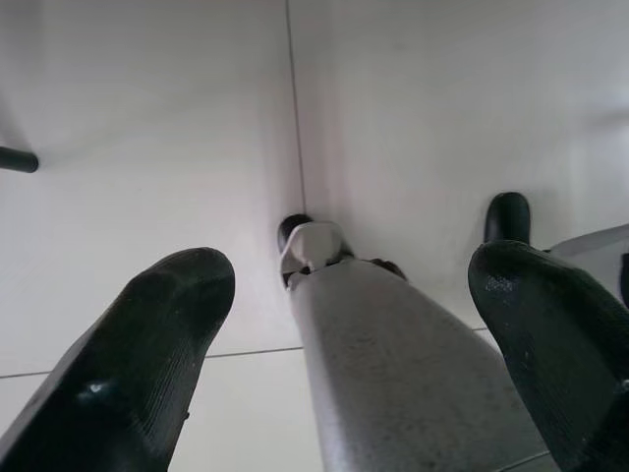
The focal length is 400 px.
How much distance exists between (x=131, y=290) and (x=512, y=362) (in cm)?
7.8

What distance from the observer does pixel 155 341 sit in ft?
0.218

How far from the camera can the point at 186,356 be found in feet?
0.253

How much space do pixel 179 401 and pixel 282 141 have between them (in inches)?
22.03

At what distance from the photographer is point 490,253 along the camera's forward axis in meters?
0.095

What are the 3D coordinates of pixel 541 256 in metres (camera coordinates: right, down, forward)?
(0.047, 0.005, 0.084)

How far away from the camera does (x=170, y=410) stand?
0.071 meters

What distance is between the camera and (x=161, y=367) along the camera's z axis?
67 mm

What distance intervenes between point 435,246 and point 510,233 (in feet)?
0.372

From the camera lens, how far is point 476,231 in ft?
2.061

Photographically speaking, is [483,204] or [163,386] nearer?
[163,386]

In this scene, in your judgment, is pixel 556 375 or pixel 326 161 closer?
pixel 556 375

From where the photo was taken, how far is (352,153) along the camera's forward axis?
60.9 cm

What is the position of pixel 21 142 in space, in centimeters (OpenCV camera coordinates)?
(-44.8, -13.9, 60.2)

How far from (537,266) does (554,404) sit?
0.026 m

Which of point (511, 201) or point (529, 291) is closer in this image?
point (529, 291)

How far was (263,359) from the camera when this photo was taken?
0.638 m

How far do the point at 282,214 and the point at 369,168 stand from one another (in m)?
0.149

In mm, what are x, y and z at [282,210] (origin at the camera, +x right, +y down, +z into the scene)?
(-54, -35, 610)

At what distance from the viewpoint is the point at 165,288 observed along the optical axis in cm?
7.5
